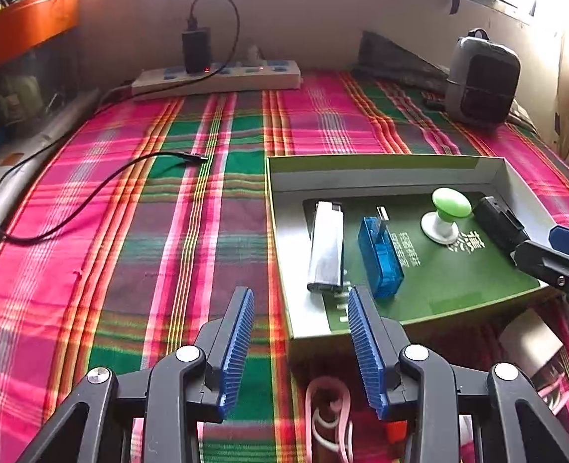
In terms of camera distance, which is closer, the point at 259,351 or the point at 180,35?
the point at 259,351

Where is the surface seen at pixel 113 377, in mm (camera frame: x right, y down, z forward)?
(-47, 40, 68)

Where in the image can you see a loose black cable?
[94,194]

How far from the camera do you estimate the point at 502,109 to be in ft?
1.151

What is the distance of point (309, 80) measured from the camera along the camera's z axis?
455 mm

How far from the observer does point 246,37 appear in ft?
1.479

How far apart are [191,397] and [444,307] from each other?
0.571 feet

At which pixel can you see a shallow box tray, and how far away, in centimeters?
(378,171), 25.0 centimeters

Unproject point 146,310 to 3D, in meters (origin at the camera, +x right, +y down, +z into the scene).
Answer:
(-0.089, 0.051, 0.180)

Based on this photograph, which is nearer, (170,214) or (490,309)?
(490,309)

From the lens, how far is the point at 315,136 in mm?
324

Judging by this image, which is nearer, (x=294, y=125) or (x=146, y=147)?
(x=146, y=147)

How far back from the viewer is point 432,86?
0.456 metres

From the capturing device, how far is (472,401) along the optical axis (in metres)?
0.061

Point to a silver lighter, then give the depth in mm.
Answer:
(327,246), 201 mm

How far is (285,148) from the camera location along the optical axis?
302mm

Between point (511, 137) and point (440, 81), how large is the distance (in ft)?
0.534

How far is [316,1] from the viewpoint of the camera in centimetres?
41.1

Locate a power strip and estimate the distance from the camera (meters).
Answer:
[219,79], 0.400 meters

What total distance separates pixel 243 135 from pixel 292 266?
0.589 ft

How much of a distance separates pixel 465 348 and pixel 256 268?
150 mm

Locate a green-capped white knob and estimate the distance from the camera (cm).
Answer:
[446,210], 20.2 cm
